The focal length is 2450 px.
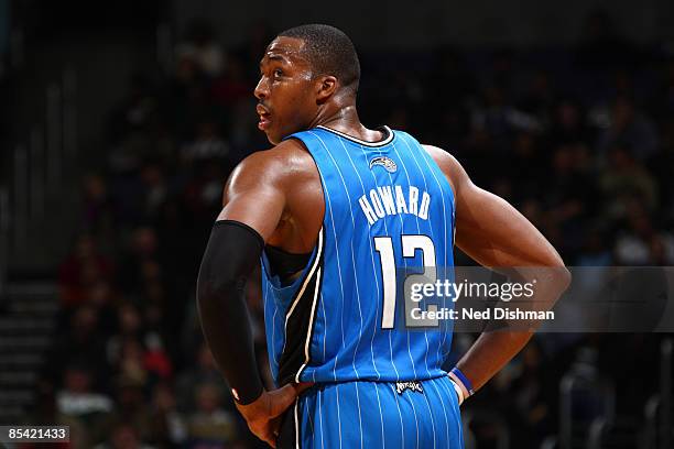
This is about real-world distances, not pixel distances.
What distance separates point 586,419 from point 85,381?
14.7 feet

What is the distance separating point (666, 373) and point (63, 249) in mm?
12696

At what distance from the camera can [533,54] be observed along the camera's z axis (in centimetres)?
2981

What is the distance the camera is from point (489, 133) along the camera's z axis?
25.0 meters

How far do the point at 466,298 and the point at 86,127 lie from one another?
23.8 metres

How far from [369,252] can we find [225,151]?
1909 centimetres

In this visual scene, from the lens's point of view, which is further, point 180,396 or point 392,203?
point 180,396

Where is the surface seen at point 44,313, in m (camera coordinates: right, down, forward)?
(-3.10, 0.94, 25.95)

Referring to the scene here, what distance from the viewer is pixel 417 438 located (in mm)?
6828

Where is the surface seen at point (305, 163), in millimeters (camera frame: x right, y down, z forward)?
(-87, -170, 6805)

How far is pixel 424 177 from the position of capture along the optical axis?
7.15 m

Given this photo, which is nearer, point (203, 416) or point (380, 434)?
point (380, 434)

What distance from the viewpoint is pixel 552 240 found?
68.1ft

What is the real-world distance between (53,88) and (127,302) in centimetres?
895

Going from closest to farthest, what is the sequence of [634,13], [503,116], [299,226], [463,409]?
1. [299,226]
2. [463,409]
3. [503,116]
4. [634,13]

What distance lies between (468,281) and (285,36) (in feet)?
3.45

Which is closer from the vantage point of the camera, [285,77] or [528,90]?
[285,77]

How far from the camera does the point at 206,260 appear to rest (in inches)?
252

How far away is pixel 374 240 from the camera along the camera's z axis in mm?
6836

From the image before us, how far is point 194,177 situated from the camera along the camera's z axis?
25.2 m

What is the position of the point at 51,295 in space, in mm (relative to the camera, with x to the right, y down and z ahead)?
(-3101, 771, 26594)

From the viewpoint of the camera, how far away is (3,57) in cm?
3100

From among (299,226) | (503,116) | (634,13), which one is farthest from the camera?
(634,13)
